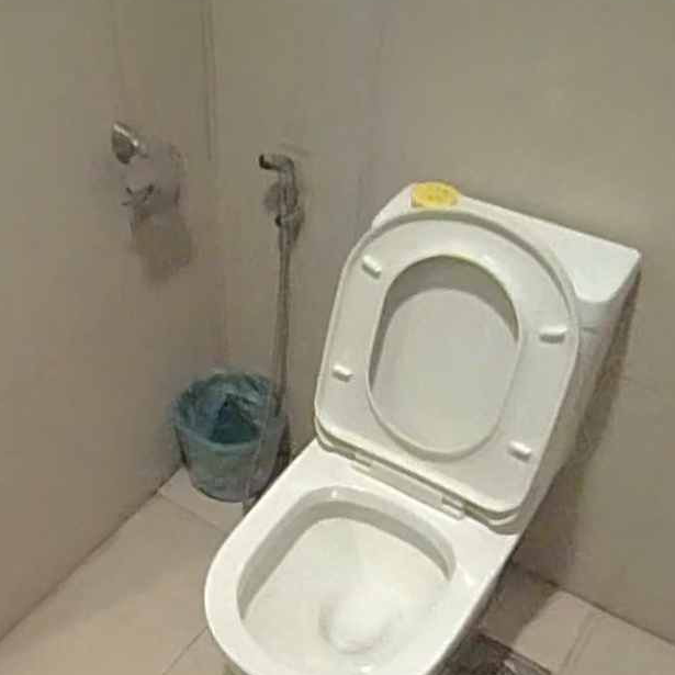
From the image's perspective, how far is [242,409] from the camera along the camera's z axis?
189.9cm

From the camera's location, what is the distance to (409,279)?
1320mm

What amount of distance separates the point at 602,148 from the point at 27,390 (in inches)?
42.65

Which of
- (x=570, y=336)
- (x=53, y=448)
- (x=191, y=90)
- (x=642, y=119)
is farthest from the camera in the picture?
(x=53, y=448)

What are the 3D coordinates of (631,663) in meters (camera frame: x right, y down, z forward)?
(0.548, 0.615, 1.643)

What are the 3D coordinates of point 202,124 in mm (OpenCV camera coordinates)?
(-240, -367, 1531)

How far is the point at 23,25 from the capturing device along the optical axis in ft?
4.167

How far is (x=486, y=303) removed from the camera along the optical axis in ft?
4.163

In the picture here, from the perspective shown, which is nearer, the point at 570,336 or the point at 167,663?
the point at 570,336

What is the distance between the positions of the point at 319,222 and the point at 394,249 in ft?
1.357

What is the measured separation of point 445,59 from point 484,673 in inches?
43.57

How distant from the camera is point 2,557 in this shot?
163.5 cm

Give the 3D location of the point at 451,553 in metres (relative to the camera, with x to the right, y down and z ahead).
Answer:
(0.183, 0.354, 1.407)

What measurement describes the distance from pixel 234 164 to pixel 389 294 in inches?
17.26

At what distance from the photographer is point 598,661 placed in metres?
1.654

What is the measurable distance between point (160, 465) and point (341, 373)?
0.691 meters

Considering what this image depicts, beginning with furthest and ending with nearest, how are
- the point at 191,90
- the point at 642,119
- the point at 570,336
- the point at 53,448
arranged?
the point at 53,448, the point at 191,90, the point at 642,119, the point at 570,336

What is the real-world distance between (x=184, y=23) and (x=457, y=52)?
43.7 centimetres

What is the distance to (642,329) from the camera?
155.5cm

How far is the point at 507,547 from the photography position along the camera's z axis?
137.3cm

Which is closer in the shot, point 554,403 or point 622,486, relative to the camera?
point 554,403

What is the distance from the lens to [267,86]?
1.566 metres
